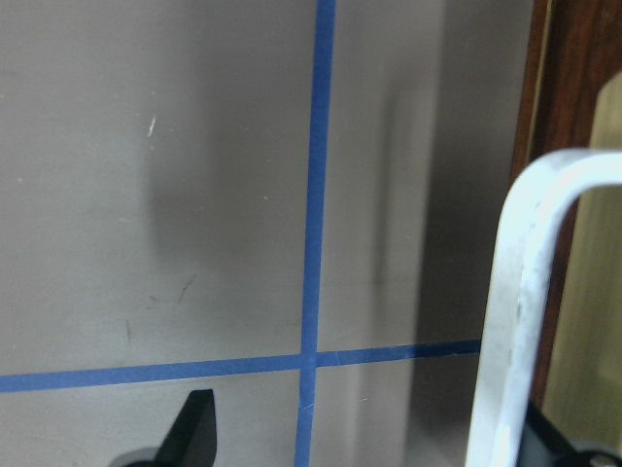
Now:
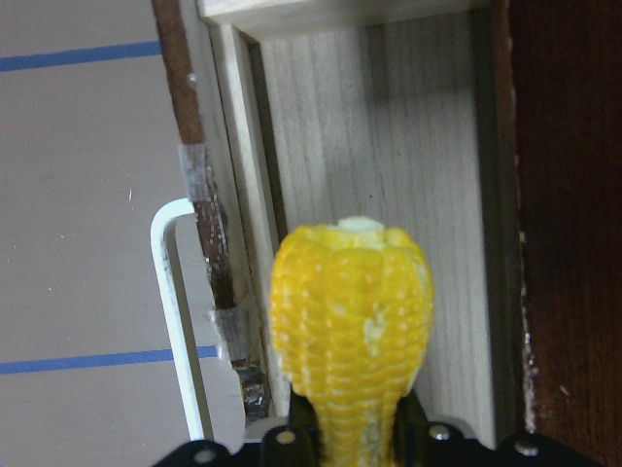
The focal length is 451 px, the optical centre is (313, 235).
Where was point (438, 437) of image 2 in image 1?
on the gripper
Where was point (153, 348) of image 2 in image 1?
[155, 361]
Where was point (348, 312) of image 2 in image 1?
out of view
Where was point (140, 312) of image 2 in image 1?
[142, 309]
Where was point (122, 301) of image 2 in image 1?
[116, 290]
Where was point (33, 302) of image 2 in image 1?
out of view
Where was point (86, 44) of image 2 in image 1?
out of view
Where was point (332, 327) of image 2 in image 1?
out of view
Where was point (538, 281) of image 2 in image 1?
out of view
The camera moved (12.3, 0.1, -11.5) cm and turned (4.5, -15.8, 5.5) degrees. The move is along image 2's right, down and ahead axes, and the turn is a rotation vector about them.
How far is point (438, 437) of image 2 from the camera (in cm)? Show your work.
Match in image 1: it moves with the camera, so can't triangulate
Depth by eye ≈ 11.3 cm
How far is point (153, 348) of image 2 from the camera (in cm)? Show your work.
Match in image 1: (155, 361)
Lens distortion: small
Without the rotation = (155, 361) rotated by (-4.5, 15.8, -5.5) degrees = (297, 401)
Shift in x = 297 - 153 = 144 px
Pixels from centre = 297 - 313 = -16 px
Depth = (focal length * move right - pixels from centre * move ahead) / shift = (451 * 12.3 - (-16) * (-11.5)) / 144 = (5547.3 - 184) / 144 = 5363.3 / 144 = 37.2 cm
